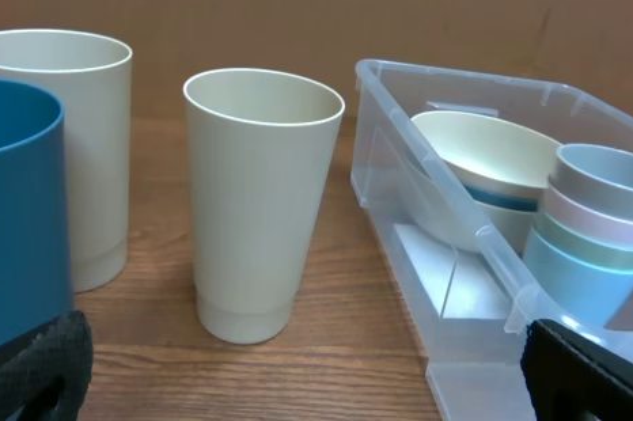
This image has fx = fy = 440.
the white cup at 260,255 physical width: 73 millimetres
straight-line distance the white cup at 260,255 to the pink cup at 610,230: 211 millimetres
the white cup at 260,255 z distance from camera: 256 millimetres
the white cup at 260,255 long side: 176 millimetres
